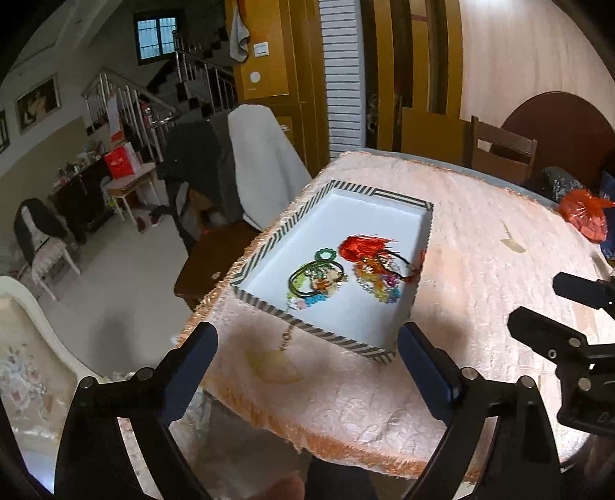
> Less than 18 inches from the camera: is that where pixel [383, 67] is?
nope
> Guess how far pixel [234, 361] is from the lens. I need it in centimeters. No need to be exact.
Estimated at 26 centimeters.
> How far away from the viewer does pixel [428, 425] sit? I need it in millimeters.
Around 180 millimeters.
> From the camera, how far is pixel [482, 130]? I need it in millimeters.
Roughly 728 millimeters.
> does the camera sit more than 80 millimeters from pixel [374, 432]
yep
